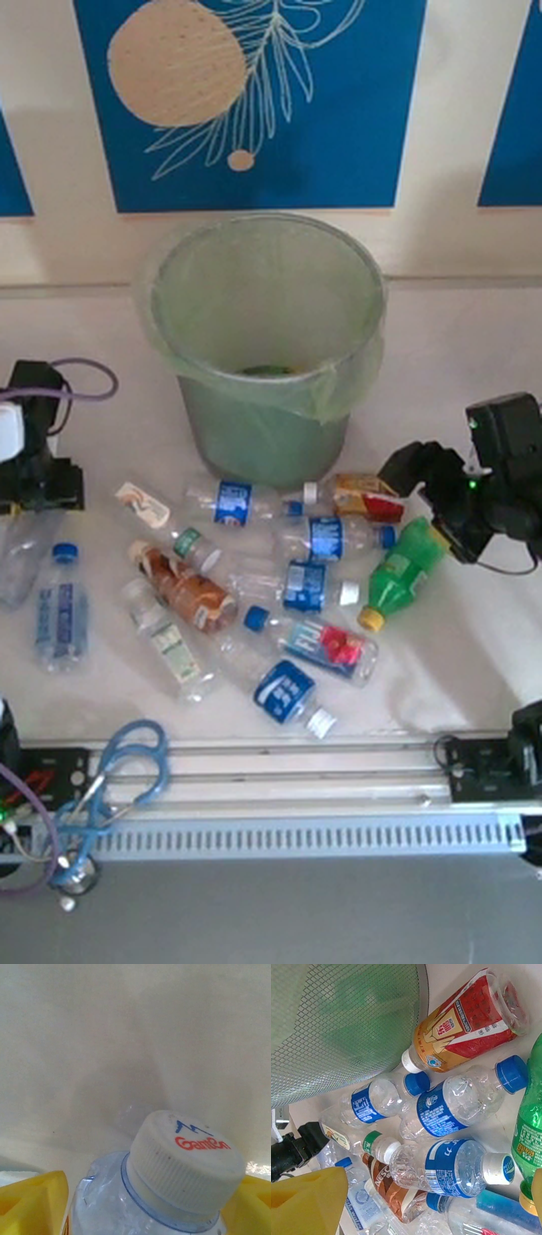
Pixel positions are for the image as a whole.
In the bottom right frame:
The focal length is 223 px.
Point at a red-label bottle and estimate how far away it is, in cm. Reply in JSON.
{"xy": [467, 1026], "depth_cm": 17.6}
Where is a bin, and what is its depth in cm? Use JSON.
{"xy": [330, 1026], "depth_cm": 17.9}
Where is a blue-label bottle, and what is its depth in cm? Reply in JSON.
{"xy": [450, 1168], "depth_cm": 22.6}
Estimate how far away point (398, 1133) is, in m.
0.367
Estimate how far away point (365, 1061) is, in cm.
23.7
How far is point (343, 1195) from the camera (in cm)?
9.1
